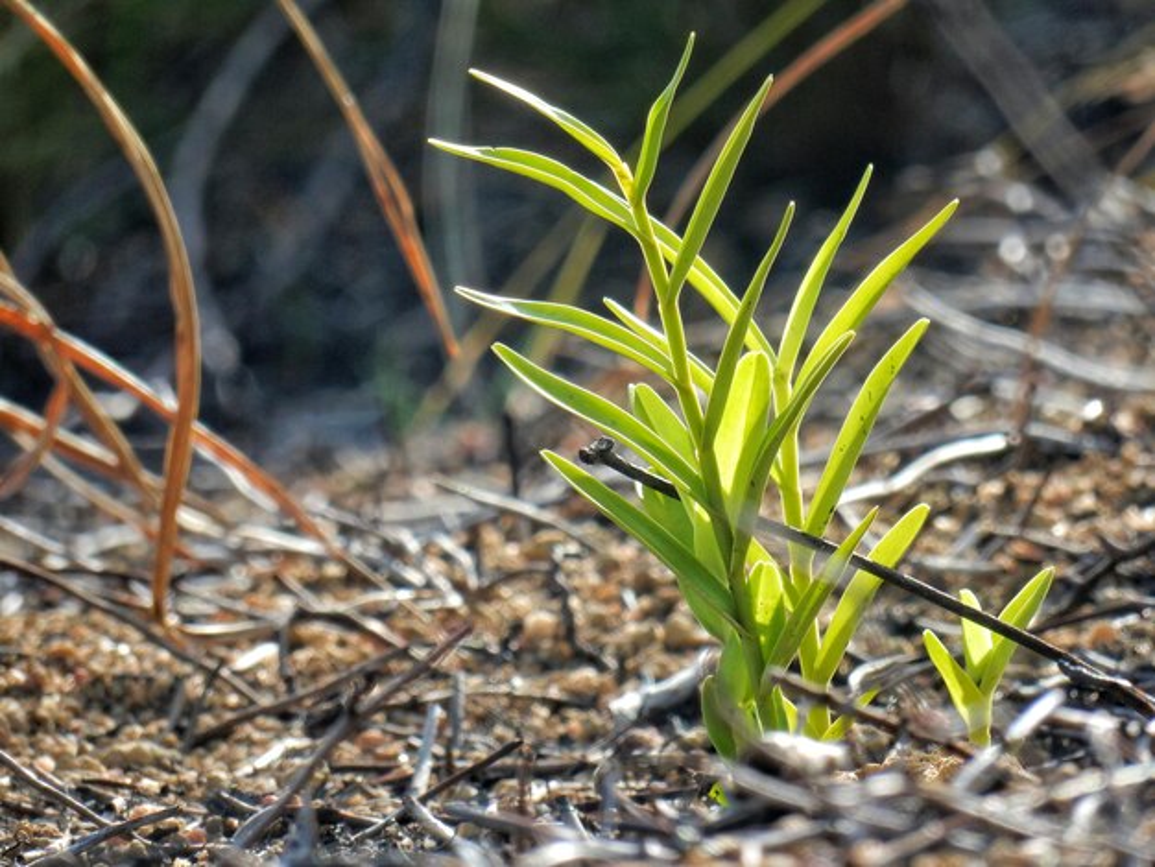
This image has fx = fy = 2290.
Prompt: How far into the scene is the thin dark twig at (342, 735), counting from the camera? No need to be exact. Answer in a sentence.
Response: I'd estimate 35 cm.

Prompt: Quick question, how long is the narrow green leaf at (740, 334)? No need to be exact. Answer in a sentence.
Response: It comes to about 4 cm.

